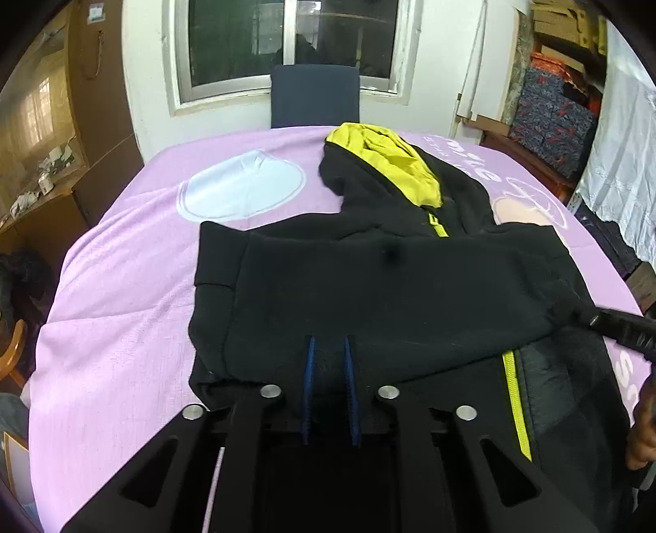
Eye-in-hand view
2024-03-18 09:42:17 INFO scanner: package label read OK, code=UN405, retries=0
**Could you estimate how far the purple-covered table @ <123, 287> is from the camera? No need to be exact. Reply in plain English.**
The camera depth at the purple-covered table @ <123, 287> is 18 cm.

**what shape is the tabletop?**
Round

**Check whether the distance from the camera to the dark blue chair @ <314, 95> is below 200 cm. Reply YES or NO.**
YES.

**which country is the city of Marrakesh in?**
Marrakesh is in Morocco.

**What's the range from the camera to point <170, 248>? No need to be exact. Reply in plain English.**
From where the picture was taken, point <170, 248> is about 22 cm away.

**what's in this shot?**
A black hooded jacket with yellow trim is laid out on a round table with a light purple cloth, with a black gripper in the foreground.

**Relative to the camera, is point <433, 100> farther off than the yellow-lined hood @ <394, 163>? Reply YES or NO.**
YES.

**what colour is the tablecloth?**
The tablecloth is light purple.

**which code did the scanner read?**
The scanner read code UN405.

